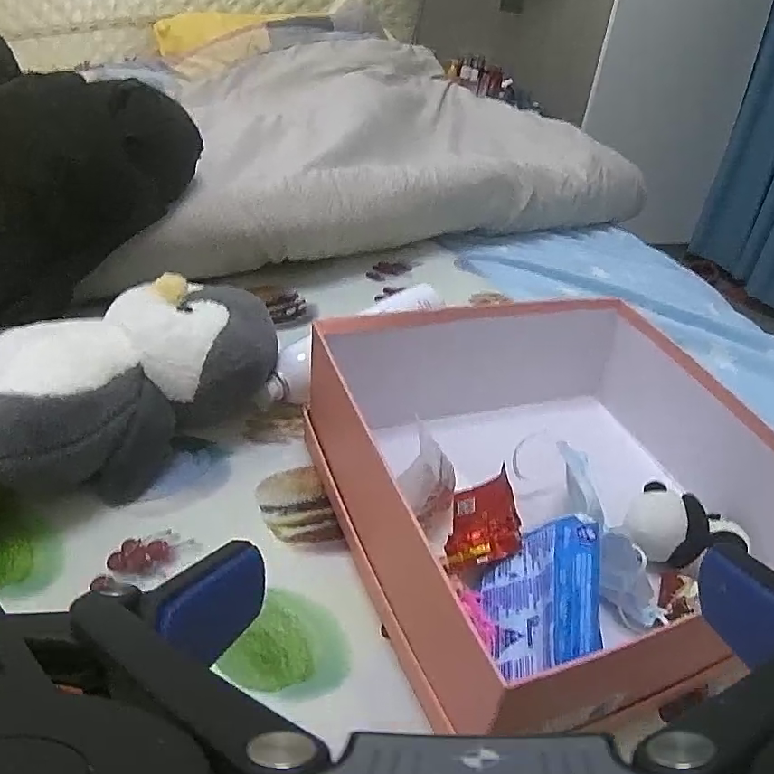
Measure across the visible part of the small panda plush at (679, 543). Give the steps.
Real size ≈ 5.5 cm
Opposite edges: (665, 565), (704, 507)
Apparent size = √((704 - 665)² + (565 - 507)²) = 70 px
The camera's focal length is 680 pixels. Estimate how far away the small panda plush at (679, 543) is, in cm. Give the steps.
Depth = focal length · real size / apparent size = 680 · 5.5 / 70 = 53.4 cm
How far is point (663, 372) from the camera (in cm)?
60.7
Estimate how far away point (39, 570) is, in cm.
40.1
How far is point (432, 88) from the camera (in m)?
1.41
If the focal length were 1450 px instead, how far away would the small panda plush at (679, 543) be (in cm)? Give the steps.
Depth = focal length · real size / apparent size = 1450 · 5.5 / 70 = 113.9 cm
